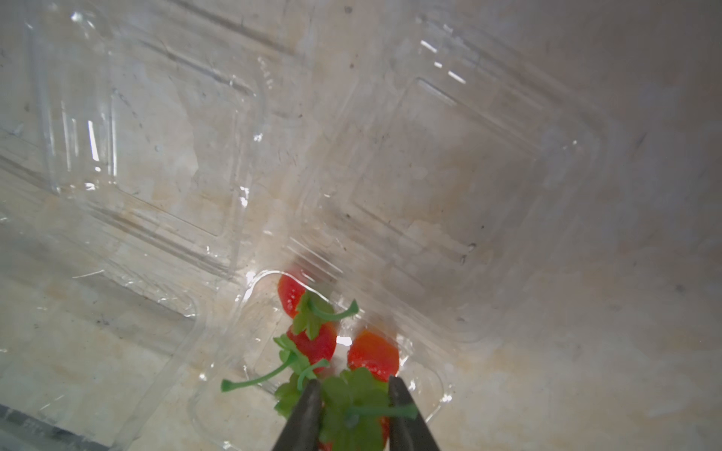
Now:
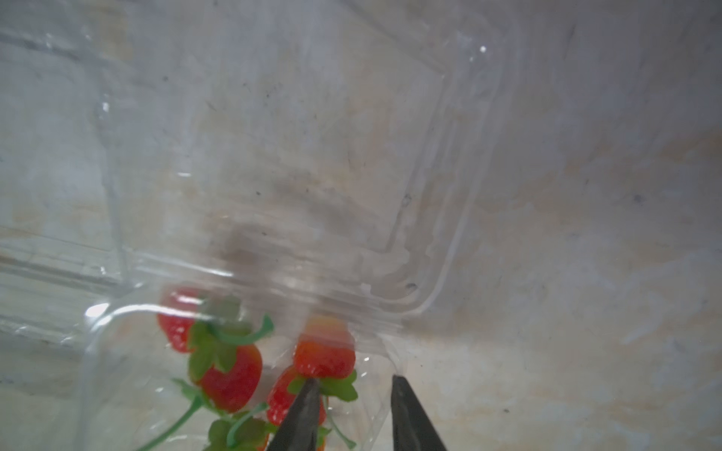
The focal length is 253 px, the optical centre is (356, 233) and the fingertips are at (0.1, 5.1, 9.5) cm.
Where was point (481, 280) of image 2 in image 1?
[524, 329]
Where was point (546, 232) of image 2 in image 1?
[590, 299]
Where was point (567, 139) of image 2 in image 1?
[625, 225]
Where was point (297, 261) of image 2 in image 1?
[369, 277]
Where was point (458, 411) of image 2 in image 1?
[479, 442]
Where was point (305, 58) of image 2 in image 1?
[413, 119]
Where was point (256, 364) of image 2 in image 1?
[332, 343]
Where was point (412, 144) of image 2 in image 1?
[488, 203]
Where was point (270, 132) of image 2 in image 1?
[371, 170]
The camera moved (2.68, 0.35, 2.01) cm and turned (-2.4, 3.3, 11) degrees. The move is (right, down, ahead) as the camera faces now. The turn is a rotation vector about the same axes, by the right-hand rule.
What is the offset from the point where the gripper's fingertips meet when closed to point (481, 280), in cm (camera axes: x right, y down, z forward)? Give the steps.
In image 1: (524, 329)
Lens distortion: small
Corrected for the turn = (524, 329) rotated by (2.4, -3.3, -11) degrees = (515, 283)
Parallax in x = 515 − 481 = 34 px
Pixels from centre = 515 − 356 = 159 px
Depth = (focal length × move right − pixels from centre × move ahead) / parallax = (253 × 2.68 − 159 × 2.01) / 34 = (678.04 − 319.59) / 34 = 358.45 / 34 = 10.5 cm
Right of the camera ≈ 5.2 cm
Down from the camera ≈ 1.8 cm
Offset = (right, down, depth) − fingertips = (5.2, 1.8, 10.5) − (0.1, 5.1, 9.5) = (5.1, -3.3, 1.0) cm
Is that point where the fingertips would close? no
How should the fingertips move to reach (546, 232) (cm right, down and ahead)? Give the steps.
In image 1: (590, 299)
Lens distortion: small
Corrected for the turn = (590, 299) rotated by (2.4, -3.3, -11) degrees = (570, 243)
Parallax in x = 570 − 546 = 24 px
Pixels from centre = 570 − 356 = 214 px
Depth = (focal length × move right − pixels from centre × move ahead) / parallax = (253 × 2.68 − 214 × 2.01) / 24 = (678.04 − 430.14) / 24 = 247.9 / 24 = 10.3 cm
Right of the camera = (x − centre x) × depth / focal length = (546 − 356) × 10.3 / 253 = 7.7 cm
Down from the camera = (y − centre y) × depth / focal length = (232 − 233) × 10.3 / 253 = 0.0 cm
Offset = (right, down, depth) − fingertips = (7.7, 0.0, 10.3) − (0.1, 5.1, 9.5) = (7.6, -5.1, 0.8) cm
Is that point where the fingertips would close? no
